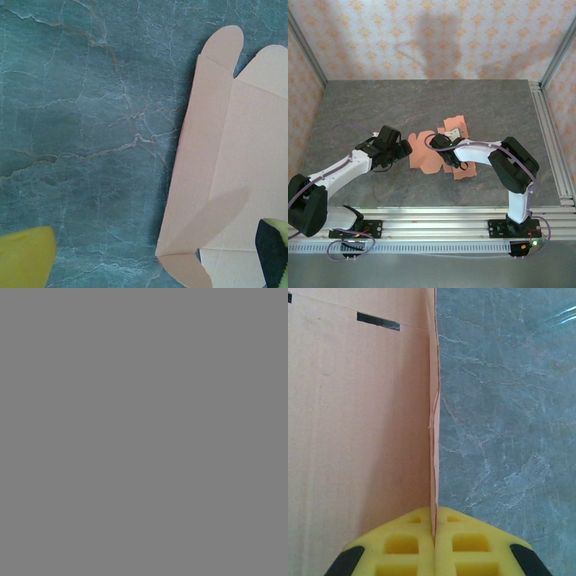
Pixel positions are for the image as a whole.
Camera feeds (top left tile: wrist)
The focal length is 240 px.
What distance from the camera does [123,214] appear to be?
6.51 inches

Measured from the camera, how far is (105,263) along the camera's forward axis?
16.3 cm

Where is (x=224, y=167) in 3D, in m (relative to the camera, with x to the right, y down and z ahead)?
(0.065, 0.019, 0.190)

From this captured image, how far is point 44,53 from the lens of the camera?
0.465ft

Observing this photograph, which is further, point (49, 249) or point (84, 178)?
point (84, 178)

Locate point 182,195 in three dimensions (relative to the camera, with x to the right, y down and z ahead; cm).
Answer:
(2.9, 3.9, 17.8)

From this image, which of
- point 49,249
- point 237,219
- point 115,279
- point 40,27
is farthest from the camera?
point 237,219

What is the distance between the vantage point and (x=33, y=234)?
7.9 centimetres

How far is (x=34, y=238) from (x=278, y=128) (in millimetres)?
207

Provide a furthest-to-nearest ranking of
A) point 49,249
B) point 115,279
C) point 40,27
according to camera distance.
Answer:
point 115,279
point 40,27
point 49,249

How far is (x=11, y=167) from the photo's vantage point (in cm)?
14.0

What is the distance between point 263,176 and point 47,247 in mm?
183

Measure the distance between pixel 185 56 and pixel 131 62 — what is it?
4.2cm

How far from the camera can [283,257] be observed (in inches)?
2.76

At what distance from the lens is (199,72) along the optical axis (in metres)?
0.177

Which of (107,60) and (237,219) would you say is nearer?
(107,60)

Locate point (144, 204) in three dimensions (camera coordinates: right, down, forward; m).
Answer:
(0.001, 0.043, 0.170)

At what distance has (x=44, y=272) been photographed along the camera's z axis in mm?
84

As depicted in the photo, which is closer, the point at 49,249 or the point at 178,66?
the point at 49,249

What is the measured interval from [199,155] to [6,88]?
0.136 meters

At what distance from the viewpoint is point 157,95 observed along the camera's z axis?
167 millimetres

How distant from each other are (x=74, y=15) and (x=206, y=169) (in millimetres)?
140

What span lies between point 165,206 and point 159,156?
3.7 centimetres
